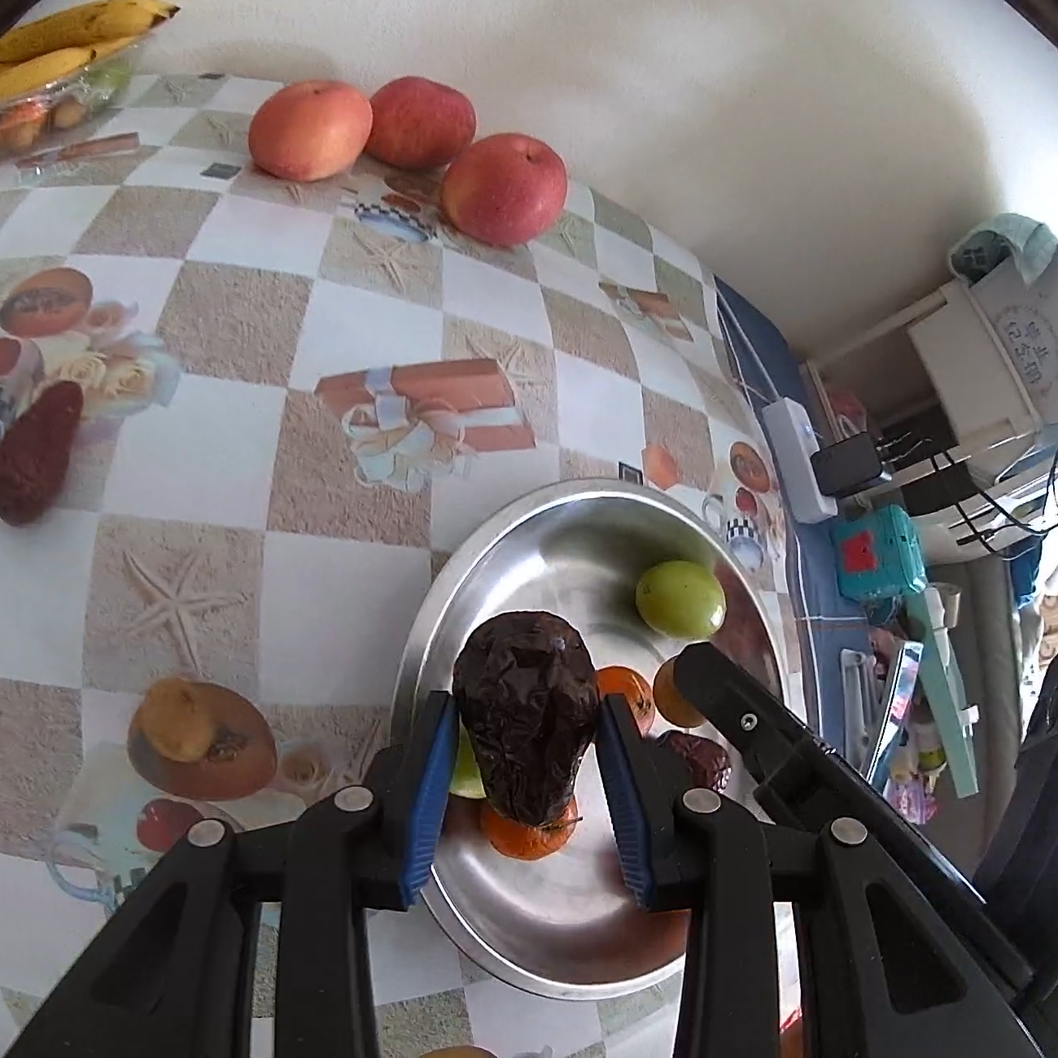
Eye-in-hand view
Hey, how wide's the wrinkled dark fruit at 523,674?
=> 3.0 centimeters.
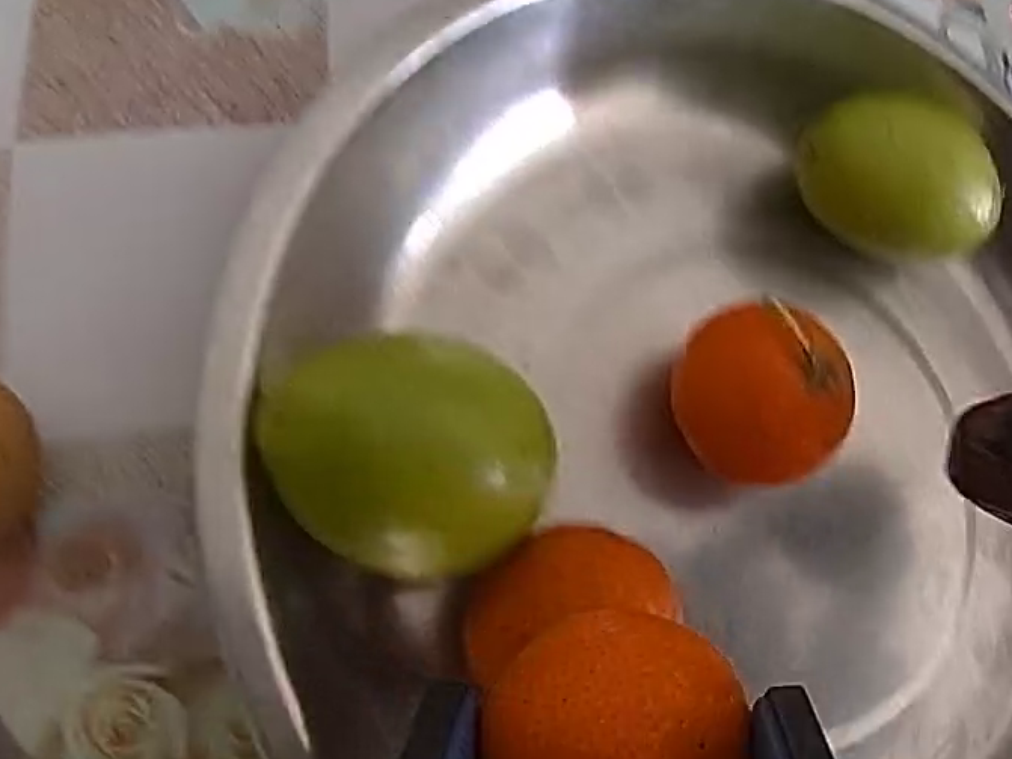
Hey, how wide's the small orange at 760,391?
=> 3.4 centimeters.
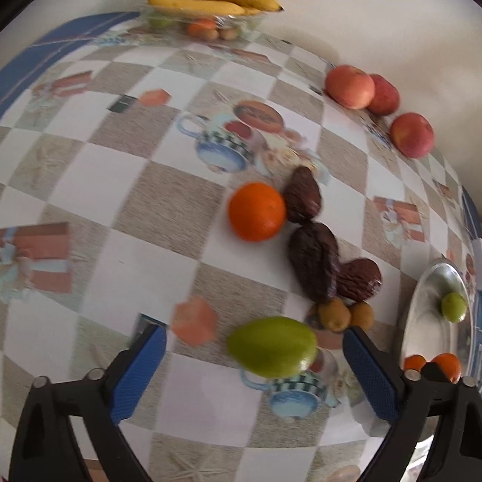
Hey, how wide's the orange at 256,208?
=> 3.7 centimeters.
